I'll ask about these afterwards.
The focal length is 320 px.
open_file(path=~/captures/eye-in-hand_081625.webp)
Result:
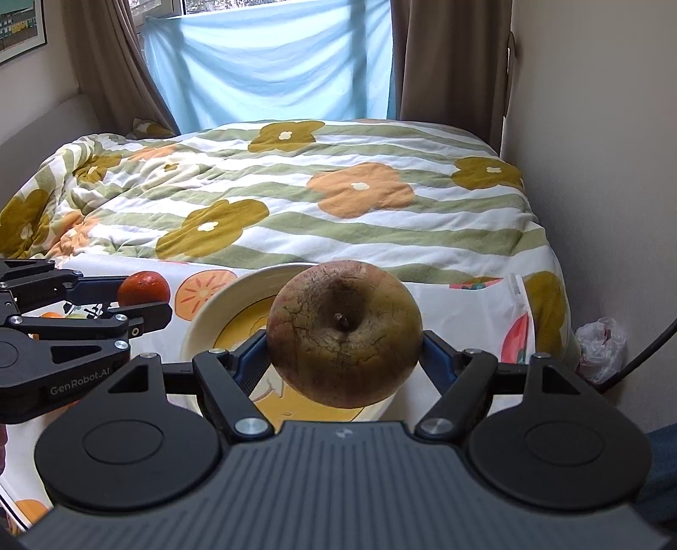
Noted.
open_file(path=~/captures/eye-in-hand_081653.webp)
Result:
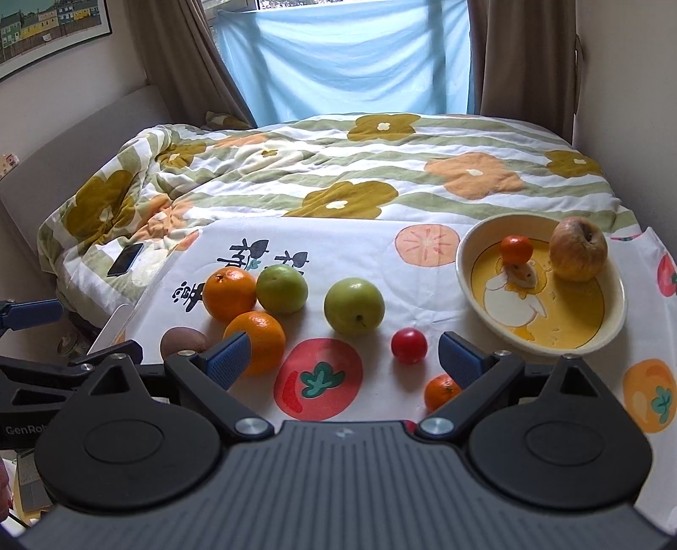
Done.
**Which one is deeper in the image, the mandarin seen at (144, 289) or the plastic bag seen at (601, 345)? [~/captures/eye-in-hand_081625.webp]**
the plastic bag

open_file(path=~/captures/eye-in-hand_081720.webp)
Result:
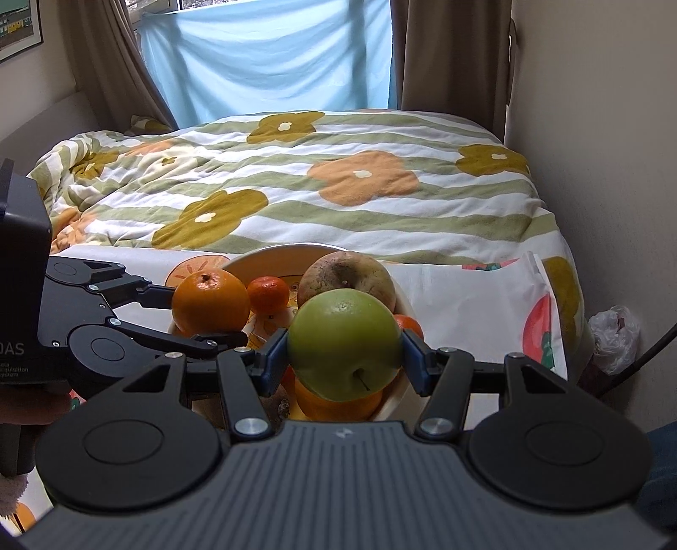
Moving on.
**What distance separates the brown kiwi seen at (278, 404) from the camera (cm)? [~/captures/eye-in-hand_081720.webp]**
18.1 cm

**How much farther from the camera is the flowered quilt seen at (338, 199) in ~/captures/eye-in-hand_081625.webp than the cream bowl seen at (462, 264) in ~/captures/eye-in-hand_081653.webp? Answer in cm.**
49.2 cm

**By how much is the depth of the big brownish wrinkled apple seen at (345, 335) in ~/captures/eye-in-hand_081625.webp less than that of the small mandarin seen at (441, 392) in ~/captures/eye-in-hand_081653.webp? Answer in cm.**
9.6 cm

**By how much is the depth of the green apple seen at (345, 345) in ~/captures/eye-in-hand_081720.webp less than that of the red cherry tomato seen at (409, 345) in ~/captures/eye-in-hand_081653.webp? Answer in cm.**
13.1 cm

